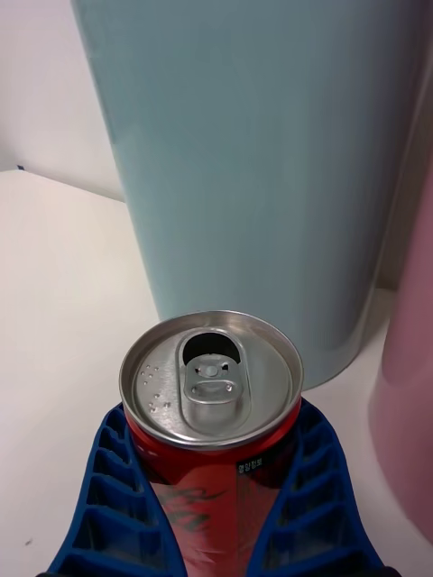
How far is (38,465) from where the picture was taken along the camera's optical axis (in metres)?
0.193

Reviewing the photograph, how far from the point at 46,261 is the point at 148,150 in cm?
27.6

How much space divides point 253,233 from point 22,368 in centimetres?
20.2

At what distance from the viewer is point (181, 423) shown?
0.094 m

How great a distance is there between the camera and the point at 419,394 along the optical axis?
133mm

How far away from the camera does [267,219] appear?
0.141 m

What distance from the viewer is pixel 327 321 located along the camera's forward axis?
0.184m

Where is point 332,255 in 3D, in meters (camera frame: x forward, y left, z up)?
(0.157, -0.053, 0.016)

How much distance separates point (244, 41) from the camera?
103mm

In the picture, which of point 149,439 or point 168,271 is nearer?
point 149,439

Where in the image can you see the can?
[212,389]

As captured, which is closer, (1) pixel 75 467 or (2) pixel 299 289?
(2) pixel 299 289

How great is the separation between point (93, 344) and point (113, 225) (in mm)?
201

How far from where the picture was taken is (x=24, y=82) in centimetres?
49.4

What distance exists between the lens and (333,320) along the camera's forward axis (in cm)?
18.6

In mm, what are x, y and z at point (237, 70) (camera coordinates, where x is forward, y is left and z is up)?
(109, -8, 68)

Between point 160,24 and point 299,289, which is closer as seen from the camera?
point 160,24
